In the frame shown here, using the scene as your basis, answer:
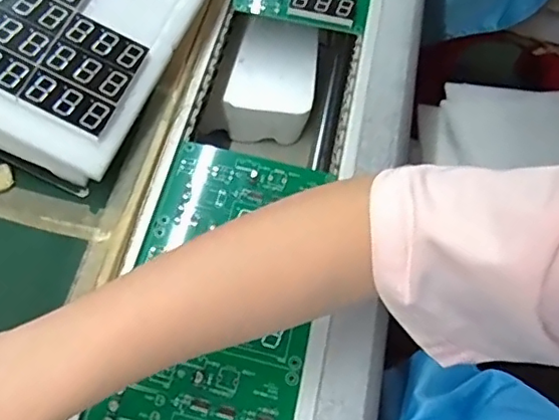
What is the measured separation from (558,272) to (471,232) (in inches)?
1.53

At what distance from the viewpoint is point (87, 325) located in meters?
0.263

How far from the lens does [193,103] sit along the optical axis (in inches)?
18.56

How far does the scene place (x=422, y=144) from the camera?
2.887ft

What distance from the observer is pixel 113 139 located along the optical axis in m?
0.398

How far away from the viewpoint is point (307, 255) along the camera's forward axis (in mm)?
289

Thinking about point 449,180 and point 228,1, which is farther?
point 228,1

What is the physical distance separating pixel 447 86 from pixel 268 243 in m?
0.645

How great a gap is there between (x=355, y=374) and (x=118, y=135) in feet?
0.735

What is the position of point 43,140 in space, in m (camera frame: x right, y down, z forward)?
(-0.159, -0.047, 0.380)

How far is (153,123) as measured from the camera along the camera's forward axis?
438mm

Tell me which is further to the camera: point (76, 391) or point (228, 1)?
point (228, 1)

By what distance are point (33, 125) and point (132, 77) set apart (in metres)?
0.078

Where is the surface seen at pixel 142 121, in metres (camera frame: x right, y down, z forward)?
(-0.104, -0.067, 0.433)

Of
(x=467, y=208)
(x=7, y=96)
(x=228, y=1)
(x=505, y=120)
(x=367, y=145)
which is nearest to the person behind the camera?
(x=467, y=208)

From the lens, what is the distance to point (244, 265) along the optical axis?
28.5 cm

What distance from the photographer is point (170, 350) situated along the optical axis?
274mm

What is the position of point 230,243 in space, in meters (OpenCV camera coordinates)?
(-0.025, 0.017, 0.290)

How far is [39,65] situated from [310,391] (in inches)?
11.08

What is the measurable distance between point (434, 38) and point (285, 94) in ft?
1.715

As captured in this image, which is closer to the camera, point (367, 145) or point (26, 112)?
point (26, 112)

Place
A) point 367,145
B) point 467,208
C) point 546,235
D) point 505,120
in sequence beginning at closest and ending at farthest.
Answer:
point 546,235 → point 467,208 → point 367,145 → point 505,120

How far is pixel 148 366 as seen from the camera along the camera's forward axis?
0.884 ft
